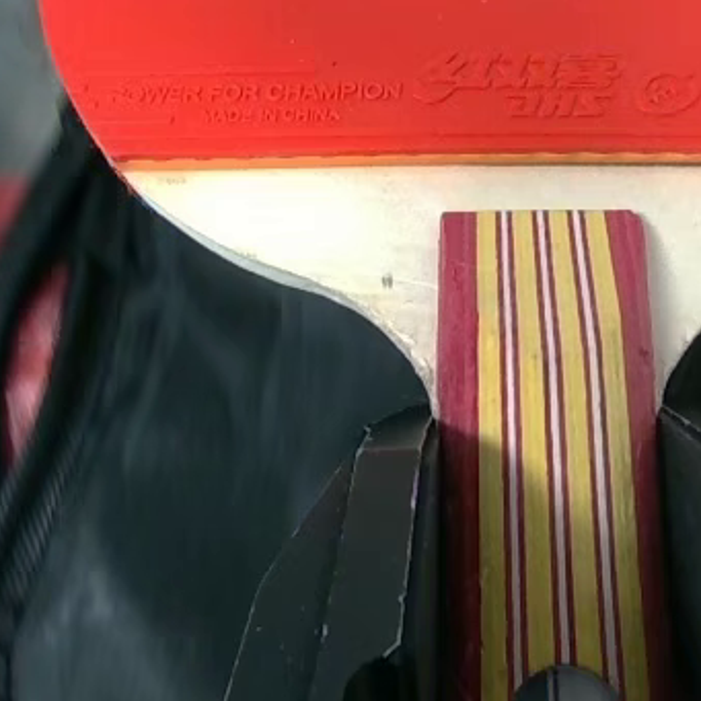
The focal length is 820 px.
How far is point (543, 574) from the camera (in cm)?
8.0
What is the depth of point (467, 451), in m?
0.09
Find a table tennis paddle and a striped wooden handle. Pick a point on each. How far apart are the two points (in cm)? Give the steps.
Table tennis paddle: at (525, 103), depth ≈ 10.6 cm
Striped wooden handle: at (543, 315), depth ≈ 9.1 cm
Offset in the image plane ≈ 2.8 cm
Depth offset = 10.6 - 9.1 = 1.5 cm
Total distance = sqrt(offset in the image plane^2 + depth offset^2) = sqrt(2.8^2 + 1.5^2) = 3.2 cm
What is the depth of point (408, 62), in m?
0.11
